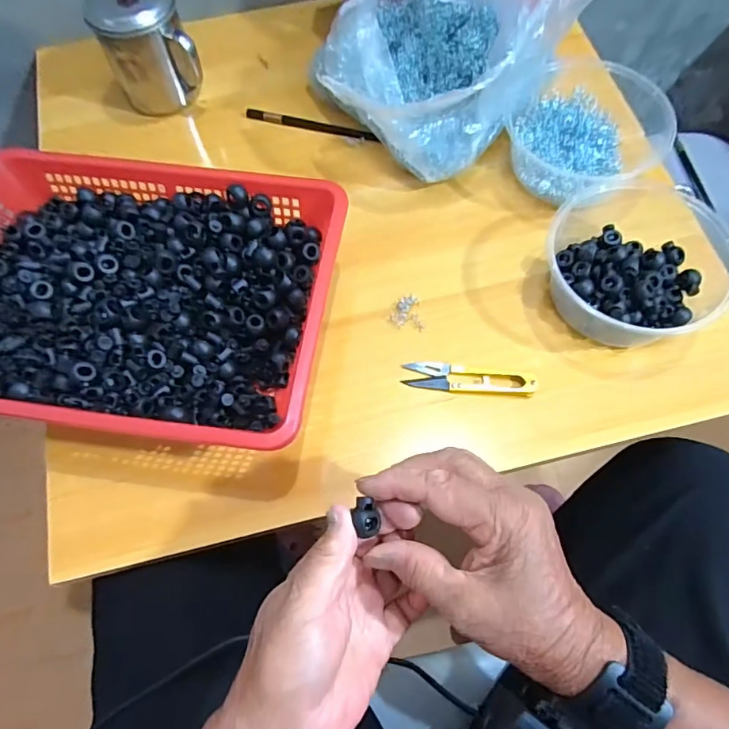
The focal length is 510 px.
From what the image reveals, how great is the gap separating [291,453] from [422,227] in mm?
248

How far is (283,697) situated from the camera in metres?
0.216

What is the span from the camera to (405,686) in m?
0.398

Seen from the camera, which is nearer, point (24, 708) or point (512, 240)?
point (512, 240)

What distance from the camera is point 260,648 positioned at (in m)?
0.228

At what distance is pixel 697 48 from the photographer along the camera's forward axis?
0.825 m

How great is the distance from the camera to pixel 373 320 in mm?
450

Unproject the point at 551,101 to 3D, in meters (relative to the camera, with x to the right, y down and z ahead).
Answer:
(0.179, -0.244, 0.520)

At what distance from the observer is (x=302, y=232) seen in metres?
0.421

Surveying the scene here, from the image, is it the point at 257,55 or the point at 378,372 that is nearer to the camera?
the point at 378,372

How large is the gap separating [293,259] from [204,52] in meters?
0.338

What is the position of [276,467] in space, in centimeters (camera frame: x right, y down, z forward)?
(-6.9, 8.3, 39.0)

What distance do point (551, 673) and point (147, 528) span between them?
29.0 centimetres

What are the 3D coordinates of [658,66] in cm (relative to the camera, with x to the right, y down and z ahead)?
(45.3, -44.9, 84.9)

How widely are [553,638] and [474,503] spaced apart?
0.075 meters

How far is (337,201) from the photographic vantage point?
0.412 m

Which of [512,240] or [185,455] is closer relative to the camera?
[185,455]

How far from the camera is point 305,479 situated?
1.266 feet

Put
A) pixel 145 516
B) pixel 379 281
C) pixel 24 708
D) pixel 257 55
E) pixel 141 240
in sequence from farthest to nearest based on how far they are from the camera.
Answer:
1. pixel 24 708
2. pixel 257 55
3. pixel 379 281
4. pixel 141 240
5. pixel 145 516

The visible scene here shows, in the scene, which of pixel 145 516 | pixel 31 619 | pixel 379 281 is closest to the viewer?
pixel 145 516

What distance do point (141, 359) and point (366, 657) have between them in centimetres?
25.4

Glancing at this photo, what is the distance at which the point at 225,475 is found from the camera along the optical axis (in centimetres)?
38.7

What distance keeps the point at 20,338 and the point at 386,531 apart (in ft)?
0.969
